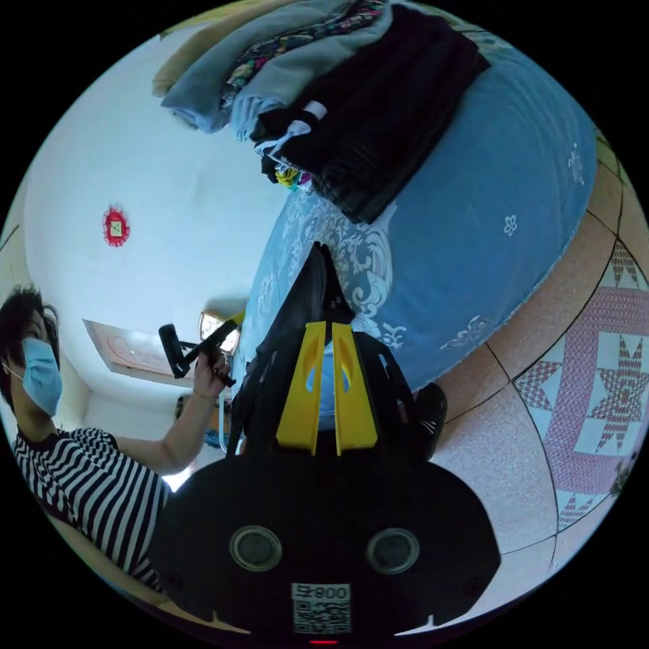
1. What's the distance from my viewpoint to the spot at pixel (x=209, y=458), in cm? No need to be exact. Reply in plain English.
The camera is separated from the spot at pixel (x=209, y=458) by 248cm.
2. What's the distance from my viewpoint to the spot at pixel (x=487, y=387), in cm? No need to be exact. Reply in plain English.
The camera is separated from the spot at pixel (x=487, y=387) by 55cm.
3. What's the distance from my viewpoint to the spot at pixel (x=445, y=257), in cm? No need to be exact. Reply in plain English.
The camera is separated from the spot at pixel (x=445, y=257) by 20cm.
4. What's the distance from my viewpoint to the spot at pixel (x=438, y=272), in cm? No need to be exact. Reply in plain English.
The camera is separated from the spot at pixel (x=438, y=272) by 21cm.
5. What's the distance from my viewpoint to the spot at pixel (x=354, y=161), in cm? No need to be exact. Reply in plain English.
The camera is separated from the spot at pixel (x=354, y=161) by 17cm.
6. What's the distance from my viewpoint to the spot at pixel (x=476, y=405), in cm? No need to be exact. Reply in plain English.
The camera is separated from the spot at pixel (x=476, y=405) by 57cm.
